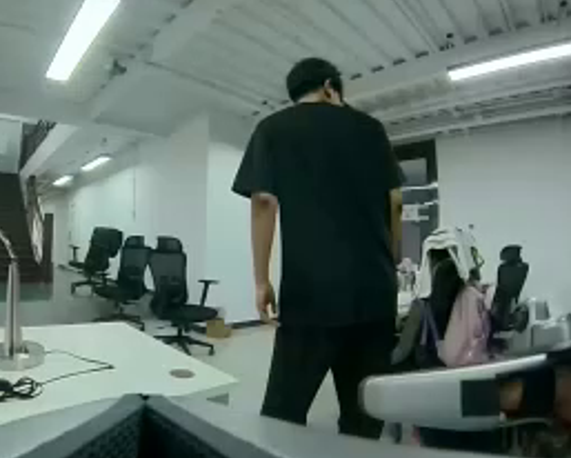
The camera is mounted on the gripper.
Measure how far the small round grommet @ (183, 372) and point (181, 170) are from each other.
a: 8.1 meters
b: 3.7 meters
b
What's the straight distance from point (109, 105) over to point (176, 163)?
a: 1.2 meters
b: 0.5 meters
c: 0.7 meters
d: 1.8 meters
a
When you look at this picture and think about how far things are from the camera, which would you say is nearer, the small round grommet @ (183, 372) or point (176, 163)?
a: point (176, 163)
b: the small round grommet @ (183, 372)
b
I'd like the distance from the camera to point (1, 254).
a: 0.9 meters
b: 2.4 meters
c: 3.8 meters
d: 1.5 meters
c
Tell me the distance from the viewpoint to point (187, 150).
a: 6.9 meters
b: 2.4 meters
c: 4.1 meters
c
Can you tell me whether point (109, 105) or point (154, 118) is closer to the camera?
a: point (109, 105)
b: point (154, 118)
a
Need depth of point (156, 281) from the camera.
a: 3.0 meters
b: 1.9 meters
a
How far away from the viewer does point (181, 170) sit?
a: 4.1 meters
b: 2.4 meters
a
